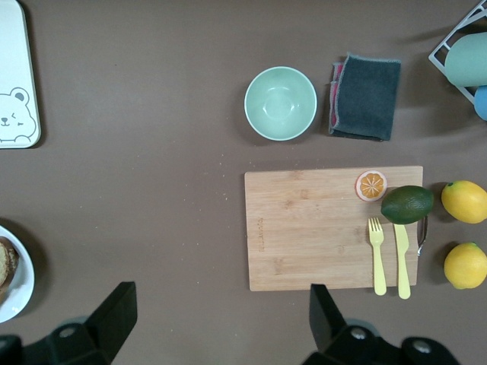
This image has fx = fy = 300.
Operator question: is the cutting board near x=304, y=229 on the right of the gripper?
Yes.
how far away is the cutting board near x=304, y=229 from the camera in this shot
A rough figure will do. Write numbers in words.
Five hundred sixty-one millimetres.
